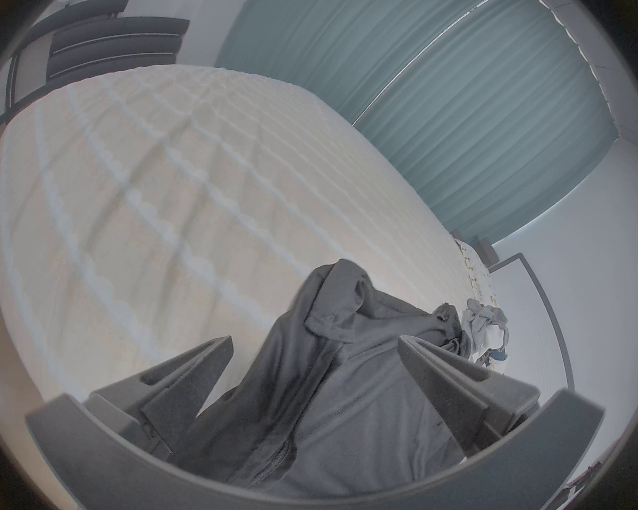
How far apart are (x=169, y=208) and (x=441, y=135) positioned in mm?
1673

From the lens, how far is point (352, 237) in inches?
12.37

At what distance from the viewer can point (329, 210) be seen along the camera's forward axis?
0.311 metres

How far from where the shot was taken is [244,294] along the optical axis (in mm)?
159

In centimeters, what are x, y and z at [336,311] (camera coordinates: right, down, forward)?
(1.8, 5.6, 17.3)

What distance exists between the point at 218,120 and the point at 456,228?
6.290 ft

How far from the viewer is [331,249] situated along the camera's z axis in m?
0.265

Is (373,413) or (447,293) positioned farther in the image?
(447,293)

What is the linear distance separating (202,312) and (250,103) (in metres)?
0.496

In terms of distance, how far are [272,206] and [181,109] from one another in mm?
256

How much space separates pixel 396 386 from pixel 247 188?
1.116 ft

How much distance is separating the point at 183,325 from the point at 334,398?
0.158m

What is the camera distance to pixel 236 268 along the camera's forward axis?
16.6 cm

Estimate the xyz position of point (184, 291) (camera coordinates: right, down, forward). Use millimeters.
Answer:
(-112, 31, 127)

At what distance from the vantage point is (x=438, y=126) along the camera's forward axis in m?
1.030

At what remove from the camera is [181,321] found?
116 millimetres

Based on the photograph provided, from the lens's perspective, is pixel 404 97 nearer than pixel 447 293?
No

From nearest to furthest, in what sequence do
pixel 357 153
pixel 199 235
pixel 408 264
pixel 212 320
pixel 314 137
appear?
pixel 212 320
pixel 199 235
pixel 408 264
pixel 314 137
pixel 357 153

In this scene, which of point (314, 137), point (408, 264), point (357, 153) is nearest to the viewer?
point (408, 264)

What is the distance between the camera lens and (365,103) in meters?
1.113

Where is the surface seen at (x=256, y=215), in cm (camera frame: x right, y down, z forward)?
(-7.6, -4.8, 21.0)

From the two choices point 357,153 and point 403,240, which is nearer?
point 403,240

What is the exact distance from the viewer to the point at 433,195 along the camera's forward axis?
4.499 feet
